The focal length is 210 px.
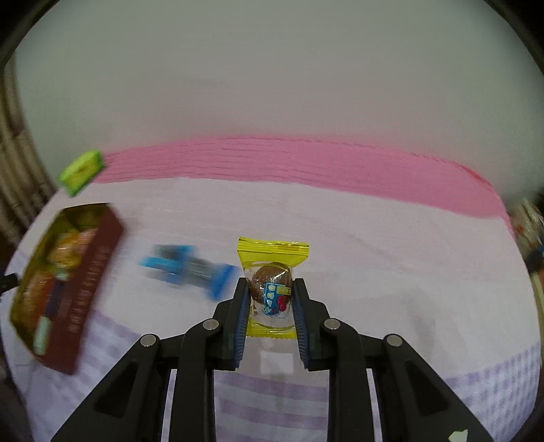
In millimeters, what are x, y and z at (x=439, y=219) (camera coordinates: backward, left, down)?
(-243, -262, -17)

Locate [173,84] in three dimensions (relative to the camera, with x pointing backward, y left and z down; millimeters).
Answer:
(-329, 205, -310)

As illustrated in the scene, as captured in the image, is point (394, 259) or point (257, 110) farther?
point (257, 110)

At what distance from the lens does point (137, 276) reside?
0.679ft

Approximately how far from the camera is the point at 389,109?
300mm

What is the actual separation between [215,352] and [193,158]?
0.38m

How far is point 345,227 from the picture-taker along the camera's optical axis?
0.793 ft

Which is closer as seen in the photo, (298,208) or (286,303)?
(286,303)

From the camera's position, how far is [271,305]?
106 millimetres

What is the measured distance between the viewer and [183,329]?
168 millimetres

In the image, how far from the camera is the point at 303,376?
13.8 cm

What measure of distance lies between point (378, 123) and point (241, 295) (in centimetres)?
40.0

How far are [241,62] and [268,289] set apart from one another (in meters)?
0.39

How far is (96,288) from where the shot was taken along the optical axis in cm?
18.6

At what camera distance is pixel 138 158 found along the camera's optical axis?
1.377ft

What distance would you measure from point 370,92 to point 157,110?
455 mm
